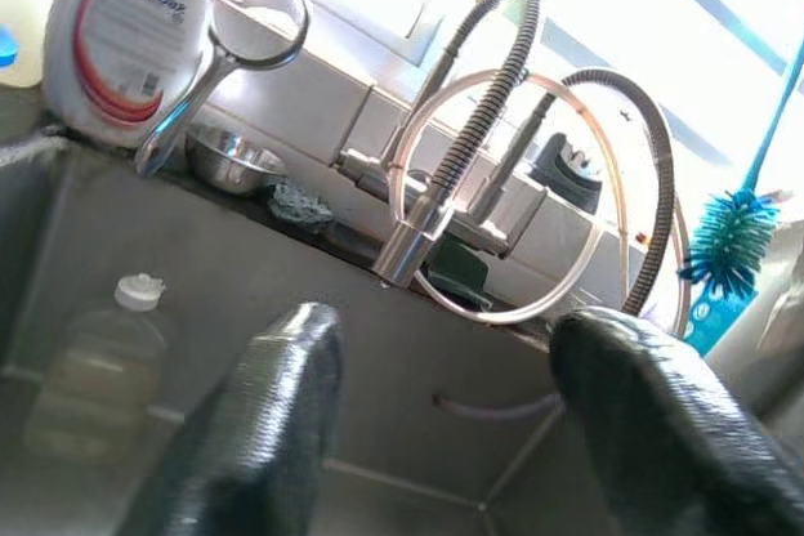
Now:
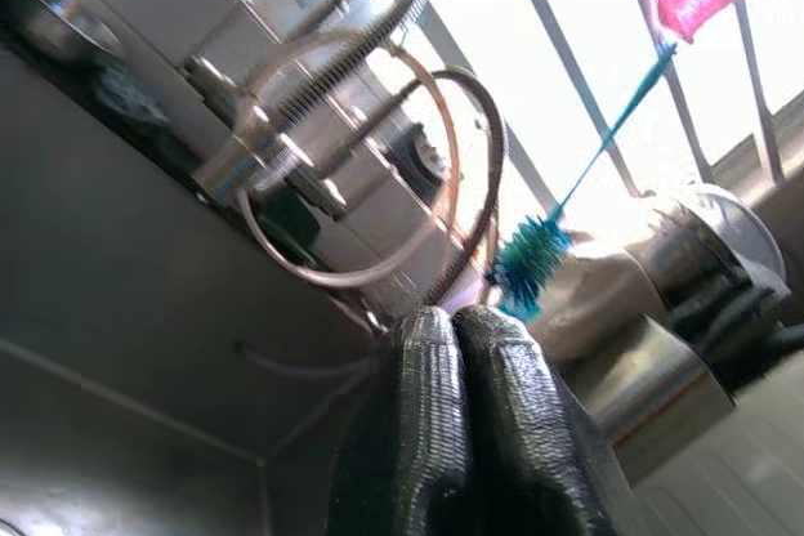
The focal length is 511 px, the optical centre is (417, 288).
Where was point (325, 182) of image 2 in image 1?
[483, 225]
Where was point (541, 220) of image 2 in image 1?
[731, 194]
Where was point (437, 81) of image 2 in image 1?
[571, 89]
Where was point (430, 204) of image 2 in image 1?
[594, 211]
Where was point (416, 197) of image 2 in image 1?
[577, 209]
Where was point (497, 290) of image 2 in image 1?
[699, 286]
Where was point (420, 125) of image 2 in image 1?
[561, 135]
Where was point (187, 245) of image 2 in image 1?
[373, 318]
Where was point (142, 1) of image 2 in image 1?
[289, 118]
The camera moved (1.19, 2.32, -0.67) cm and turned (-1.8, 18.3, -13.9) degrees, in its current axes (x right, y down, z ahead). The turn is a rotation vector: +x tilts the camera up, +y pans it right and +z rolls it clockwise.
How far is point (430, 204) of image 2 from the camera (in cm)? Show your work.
In image 1: (594, 211)
Lens distortion: small
Corrected for the turn = (594, 211) rotated by (1.8, -18.3, 13.9) degrees = (440, 223)
Disparity in y = 223 - 204 = 19 px
Pixels from centre = 223 - 288 = -65 px
Depth = (focal length * move down - pixels from centre * move ahead) / disparity = (511 * 2.32 - (-65) * (-0.67)) / 19 = (1185.52 - 43.55) / 19 = 1141.97 / 19 = 60.1 cm
